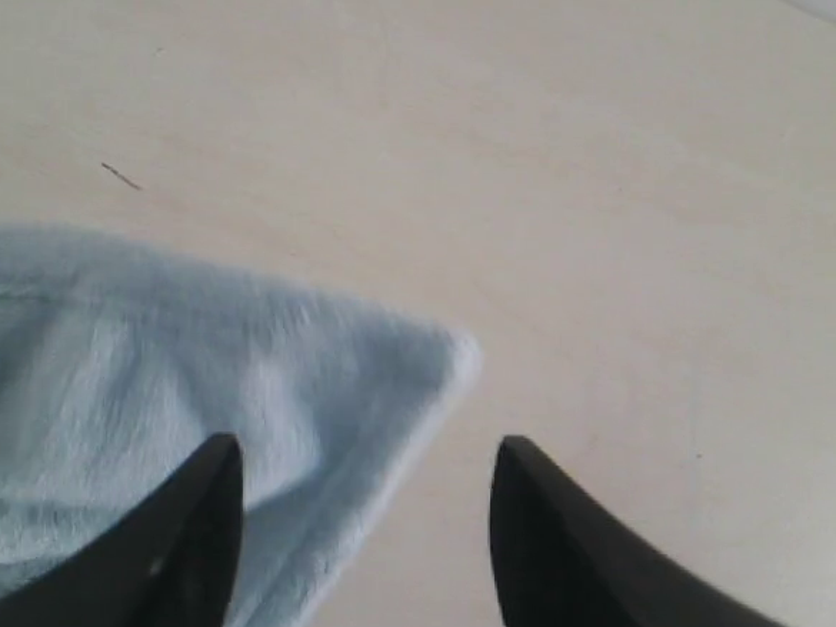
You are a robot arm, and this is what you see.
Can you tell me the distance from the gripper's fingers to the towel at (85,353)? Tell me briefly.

Looks like 18.4 centimetres.

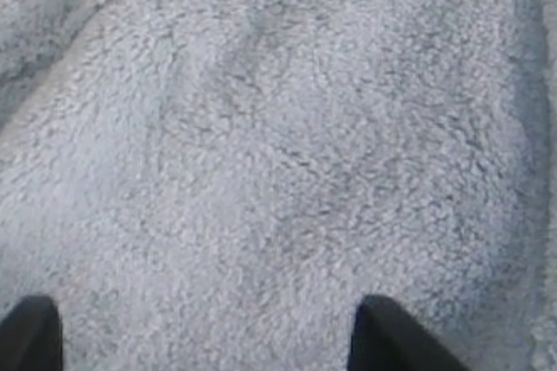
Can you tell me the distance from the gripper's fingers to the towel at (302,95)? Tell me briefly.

Looks like 7.2 centimetres.

